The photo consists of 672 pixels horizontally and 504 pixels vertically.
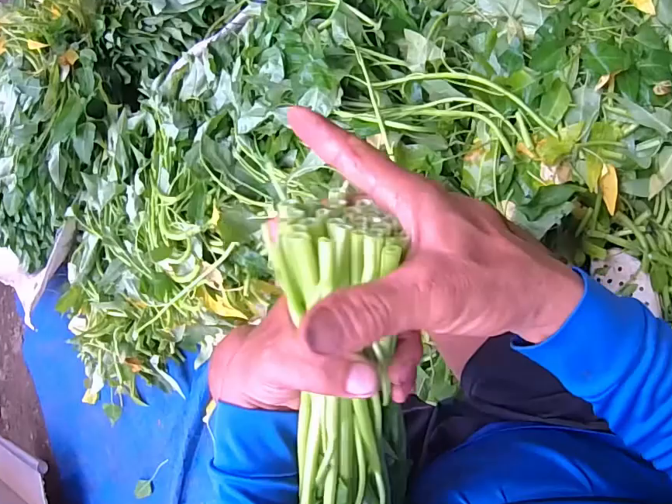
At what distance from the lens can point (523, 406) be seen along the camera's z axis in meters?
0.410

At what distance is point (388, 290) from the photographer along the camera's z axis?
215 millimetres

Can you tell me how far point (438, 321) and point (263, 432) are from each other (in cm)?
17.5

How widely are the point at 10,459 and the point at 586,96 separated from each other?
1852mm

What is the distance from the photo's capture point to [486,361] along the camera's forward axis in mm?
453

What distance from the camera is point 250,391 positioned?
0.300 metres

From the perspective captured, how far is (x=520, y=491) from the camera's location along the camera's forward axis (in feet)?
1.039

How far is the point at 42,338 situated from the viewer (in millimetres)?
1493

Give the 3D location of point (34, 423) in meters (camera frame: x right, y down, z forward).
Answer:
(-1.217, 0.634, 1.527)

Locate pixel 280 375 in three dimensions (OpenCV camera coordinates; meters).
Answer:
(-0.033, 0.071, 0.270)

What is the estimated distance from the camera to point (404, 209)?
0.792ft

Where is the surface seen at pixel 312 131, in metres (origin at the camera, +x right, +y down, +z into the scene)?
(-0.014, -0.071, 0.275)

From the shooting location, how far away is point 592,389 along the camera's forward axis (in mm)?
248

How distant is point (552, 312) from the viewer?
0.765 feet
